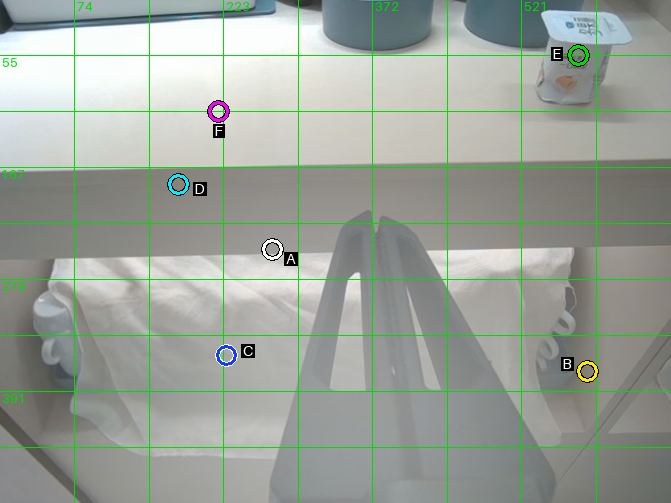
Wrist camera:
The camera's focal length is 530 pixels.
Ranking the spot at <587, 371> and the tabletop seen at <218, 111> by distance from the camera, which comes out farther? The spot at <587, 371>.
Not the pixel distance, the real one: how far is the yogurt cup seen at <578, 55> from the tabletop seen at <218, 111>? 30.4 centimeters.
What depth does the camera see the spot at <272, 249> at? 46.3 centimeters.
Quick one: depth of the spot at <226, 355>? 75.9 centimeters.
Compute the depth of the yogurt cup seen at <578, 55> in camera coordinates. 42.6 centimeters.
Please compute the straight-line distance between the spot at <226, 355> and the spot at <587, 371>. 52.6 centimeters.
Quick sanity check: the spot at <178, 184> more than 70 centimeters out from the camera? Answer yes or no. No.
